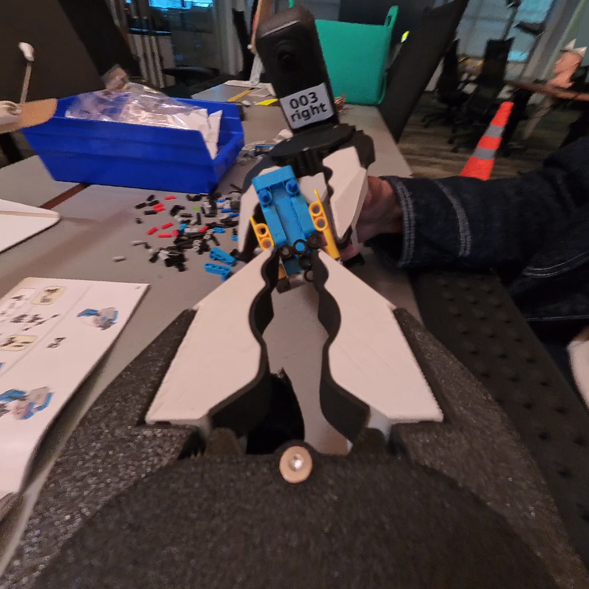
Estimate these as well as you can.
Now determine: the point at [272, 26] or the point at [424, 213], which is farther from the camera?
The point at [424, 213], it's more distant.
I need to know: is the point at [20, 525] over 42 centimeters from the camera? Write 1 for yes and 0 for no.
0
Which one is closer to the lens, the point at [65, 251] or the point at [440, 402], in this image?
The point at [440, 402] is the nearer one.
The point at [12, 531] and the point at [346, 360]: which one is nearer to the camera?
Going with the point at [346, 360].
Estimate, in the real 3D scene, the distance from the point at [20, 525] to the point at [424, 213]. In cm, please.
~39 centimeters
